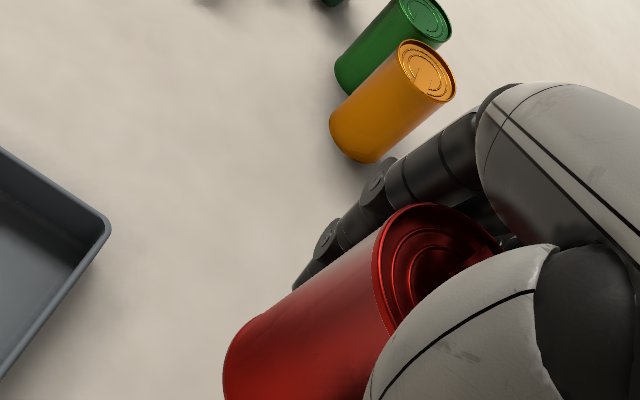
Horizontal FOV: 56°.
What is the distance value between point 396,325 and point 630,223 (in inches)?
2.78

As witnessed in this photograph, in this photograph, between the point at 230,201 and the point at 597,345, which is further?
the point at 230,201

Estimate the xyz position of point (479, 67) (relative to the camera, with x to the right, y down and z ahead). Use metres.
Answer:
(0.199, -0.165, 0.748)

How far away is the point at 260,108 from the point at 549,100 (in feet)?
1.250

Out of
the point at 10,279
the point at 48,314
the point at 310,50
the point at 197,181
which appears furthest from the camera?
the point at 310,50

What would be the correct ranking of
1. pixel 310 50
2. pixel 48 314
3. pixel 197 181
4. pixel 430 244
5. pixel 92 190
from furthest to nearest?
pixel 310 50
pixel 197 181
pixel 92 190
pixel 48 314
pixel 430 244

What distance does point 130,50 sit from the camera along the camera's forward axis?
0.455 metres

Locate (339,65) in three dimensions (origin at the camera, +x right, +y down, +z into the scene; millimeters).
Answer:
(19, -129, 576)

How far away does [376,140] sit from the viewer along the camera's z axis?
1.684ft

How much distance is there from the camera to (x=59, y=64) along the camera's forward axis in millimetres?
415

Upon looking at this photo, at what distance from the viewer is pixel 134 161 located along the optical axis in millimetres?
412

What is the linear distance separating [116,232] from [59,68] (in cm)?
12.7

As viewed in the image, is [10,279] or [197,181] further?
[197,181]

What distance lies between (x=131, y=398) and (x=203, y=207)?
0.458 feet

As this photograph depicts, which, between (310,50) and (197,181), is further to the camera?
(310,50)

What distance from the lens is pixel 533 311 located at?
99 millimetres

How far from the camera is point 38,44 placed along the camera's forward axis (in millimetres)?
413

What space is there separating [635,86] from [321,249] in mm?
970

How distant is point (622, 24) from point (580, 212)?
3.966 feet

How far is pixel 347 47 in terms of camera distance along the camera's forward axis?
612 millimetres

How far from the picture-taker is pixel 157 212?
403mm

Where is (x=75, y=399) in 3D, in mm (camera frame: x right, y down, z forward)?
(-131, 107, 323)

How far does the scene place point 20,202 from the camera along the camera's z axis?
348 mm
